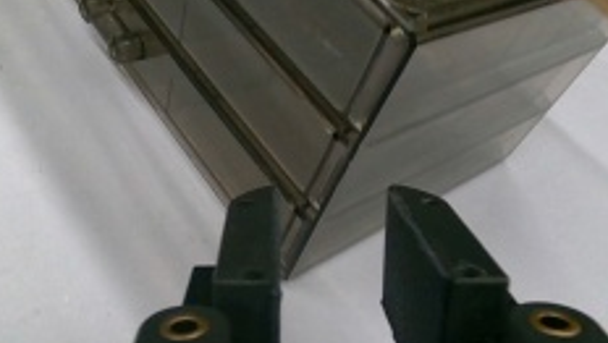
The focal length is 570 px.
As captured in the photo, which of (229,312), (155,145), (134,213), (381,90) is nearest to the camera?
(229,312)

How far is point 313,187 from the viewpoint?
160 mm

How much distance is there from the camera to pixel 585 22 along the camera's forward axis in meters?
0.181

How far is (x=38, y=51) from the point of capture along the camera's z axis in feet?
0.737

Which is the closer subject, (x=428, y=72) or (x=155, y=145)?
(x=428, y=72)

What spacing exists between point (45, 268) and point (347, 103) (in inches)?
4.16

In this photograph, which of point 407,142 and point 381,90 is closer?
point 381,90

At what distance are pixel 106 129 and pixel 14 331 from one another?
0.268ft

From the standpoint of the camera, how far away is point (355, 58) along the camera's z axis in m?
0.132

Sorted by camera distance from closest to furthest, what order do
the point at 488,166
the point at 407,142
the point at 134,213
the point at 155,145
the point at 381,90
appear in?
the point at 381,90
the point at 407,142
the point at 134,213
the point at 155,145
the point at 488,166

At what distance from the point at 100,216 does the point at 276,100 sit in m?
0.074

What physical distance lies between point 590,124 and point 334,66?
0.219 metres

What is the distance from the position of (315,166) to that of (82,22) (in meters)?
0.145

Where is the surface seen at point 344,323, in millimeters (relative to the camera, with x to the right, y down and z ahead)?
(13, 51, 188)

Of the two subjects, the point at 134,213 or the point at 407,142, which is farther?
the point at 134,213

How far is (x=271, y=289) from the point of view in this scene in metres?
0.074

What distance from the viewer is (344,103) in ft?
0.457

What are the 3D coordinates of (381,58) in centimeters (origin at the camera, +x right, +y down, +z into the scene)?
(1.7, -2.4, 12.5)

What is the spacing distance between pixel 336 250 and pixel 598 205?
0.459ft

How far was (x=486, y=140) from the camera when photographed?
0.215 metres

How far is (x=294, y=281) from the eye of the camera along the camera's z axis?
0.632 ft

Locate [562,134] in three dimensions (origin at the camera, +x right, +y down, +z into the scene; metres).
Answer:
(0.130, -0.018, 0.291)

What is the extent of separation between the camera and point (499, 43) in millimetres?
148
